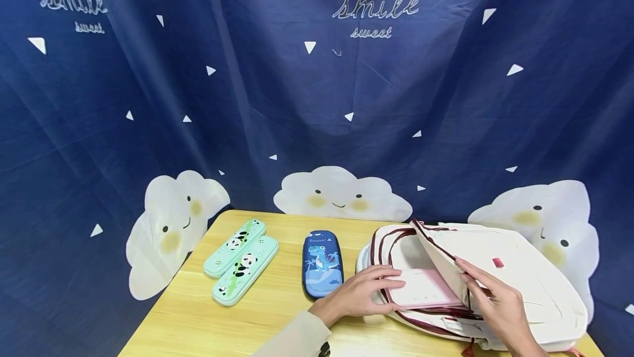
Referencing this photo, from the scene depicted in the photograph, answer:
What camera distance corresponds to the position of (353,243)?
2.307ft

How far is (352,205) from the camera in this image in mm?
758

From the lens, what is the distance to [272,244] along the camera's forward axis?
2.267 ft

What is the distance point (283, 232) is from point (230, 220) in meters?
0.197

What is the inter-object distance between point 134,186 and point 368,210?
2.076ft

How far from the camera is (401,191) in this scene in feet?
2.309

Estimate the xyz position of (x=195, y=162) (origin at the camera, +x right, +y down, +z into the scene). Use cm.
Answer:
(-39.1, -5.4, 73.2)

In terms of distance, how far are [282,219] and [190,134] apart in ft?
1.388

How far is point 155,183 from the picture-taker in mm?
575

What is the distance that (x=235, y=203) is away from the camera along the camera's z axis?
864mm

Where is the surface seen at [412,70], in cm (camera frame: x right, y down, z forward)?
(17.8, -23.0, 44.5)

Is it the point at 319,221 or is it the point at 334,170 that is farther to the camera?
the point at 319,221

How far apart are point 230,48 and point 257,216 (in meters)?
0.583

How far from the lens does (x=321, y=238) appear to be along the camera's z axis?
696 millimetres

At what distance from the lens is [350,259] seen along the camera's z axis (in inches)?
25.56

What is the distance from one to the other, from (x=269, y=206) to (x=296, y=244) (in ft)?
0.644

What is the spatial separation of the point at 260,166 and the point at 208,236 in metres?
0.310

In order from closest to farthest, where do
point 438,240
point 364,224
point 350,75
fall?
point 350,75, point 438,240, point 364,224

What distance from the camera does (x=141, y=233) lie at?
1.736ft

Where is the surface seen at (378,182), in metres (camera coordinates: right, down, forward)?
(0.173, 0.013, 0.679)

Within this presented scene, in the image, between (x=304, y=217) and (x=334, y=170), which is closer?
(x=334, y=170)

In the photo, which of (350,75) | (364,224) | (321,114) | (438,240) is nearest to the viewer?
(350,75)

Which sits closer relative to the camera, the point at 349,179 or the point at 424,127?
the point at 424,127
